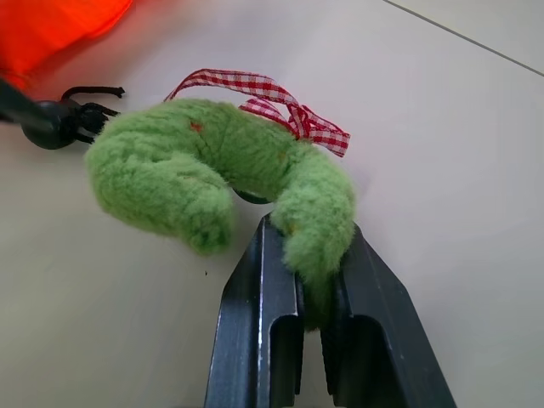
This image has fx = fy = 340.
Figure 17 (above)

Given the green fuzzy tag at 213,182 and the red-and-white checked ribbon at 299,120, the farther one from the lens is the red-and-white checked ribbon.
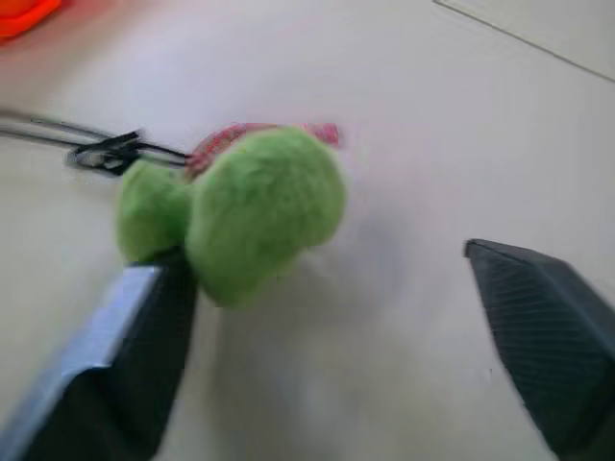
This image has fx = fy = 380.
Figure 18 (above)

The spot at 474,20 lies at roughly 20cm from the camera.
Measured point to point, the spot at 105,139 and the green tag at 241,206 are 9cm apart.
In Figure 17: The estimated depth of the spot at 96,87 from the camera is 14cm.
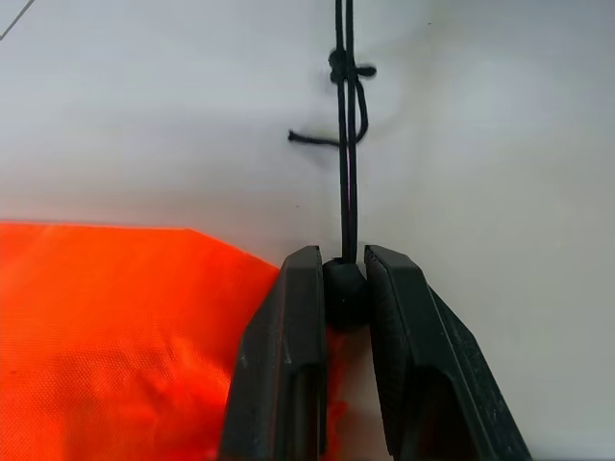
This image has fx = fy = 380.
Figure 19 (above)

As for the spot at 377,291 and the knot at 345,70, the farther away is the knot at 345,70.
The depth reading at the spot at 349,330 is 9cm.
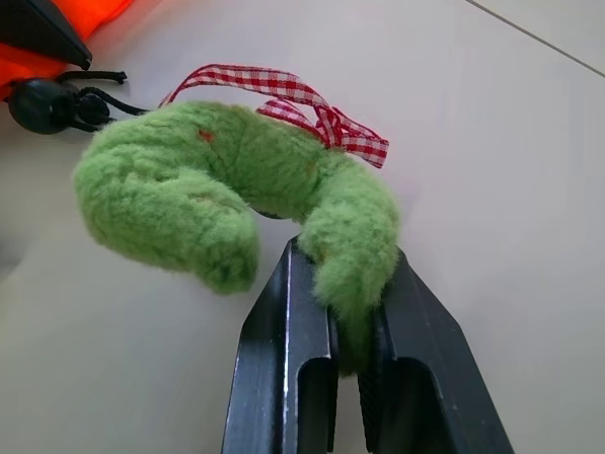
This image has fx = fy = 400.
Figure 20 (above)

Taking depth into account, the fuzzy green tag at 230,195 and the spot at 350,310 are 3cm apart.
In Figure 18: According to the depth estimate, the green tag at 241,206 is 8cm from the camera.
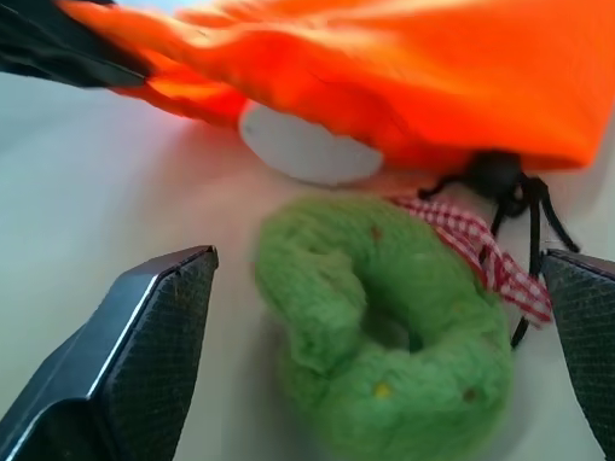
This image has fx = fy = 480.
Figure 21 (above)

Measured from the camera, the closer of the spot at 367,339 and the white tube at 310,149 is the spot at 367,339.
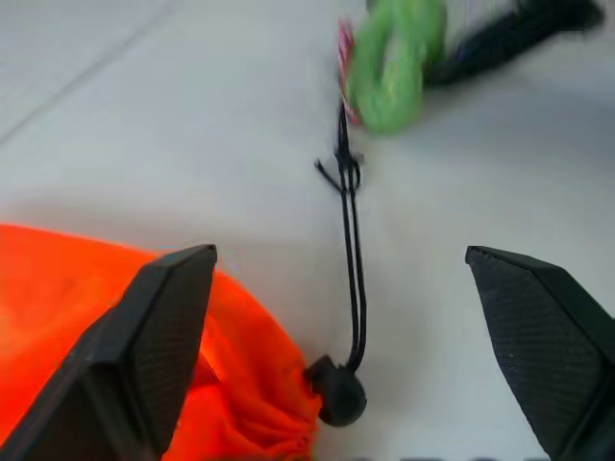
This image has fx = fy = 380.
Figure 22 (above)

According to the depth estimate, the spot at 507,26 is 19cm from the camera.
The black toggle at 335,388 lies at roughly 12cm from the camera.
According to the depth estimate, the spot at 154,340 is 7cm from the camera.
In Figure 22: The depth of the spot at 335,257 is 16cm.
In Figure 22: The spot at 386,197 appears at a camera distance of 18cm.
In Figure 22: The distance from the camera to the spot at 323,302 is 15cm.
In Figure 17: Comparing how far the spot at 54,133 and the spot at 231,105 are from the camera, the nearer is the spot at 231,105.
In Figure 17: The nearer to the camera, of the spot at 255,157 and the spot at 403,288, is the spot at 403,288.
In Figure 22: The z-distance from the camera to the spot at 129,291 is 7cm.
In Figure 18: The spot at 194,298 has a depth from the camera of 9cm.
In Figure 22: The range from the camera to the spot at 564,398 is 7cm.
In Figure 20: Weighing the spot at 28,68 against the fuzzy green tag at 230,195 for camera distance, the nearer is the fuzzy green tag at 230,195.
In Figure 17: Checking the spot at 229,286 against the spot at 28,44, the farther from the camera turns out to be the spot at 28,44.
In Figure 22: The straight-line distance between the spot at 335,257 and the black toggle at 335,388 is 5cm.
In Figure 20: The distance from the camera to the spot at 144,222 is 7cm.
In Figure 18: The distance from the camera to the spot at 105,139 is 14cm.
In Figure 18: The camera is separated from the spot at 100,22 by 19cm.
